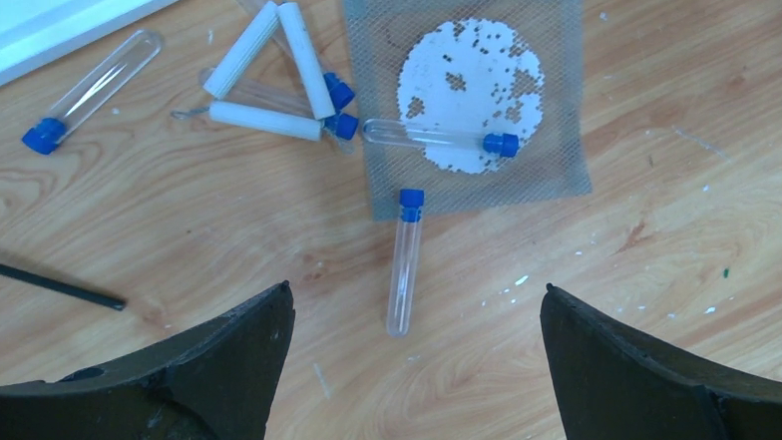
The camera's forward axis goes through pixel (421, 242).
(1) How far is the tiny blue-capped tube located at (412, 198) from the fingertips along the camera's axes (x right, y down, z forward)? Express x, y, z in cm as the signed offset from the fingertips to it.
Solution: -0.3, -4.1, 7.6
